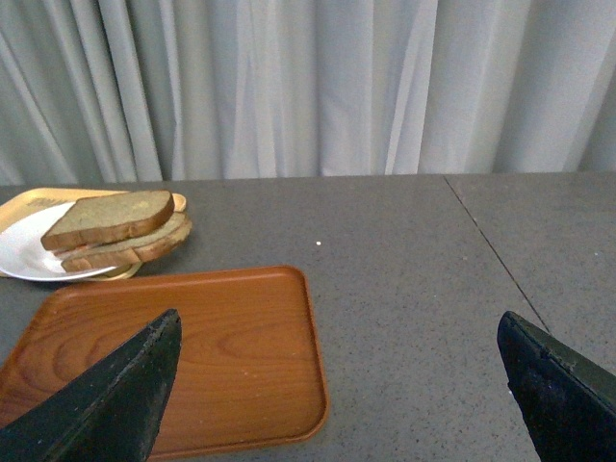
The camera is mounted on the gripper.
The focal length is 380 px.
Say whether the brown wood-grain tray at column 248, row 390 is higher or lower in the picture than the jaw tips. lower
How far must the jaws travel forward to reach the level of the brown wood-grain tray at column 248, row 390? ~0.153 meters
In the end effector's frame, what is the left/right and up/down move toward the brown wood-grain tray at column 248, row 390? left by 0.062 meters, down by 0.225 meters
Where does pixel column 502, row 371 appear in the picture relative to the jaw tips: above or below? below
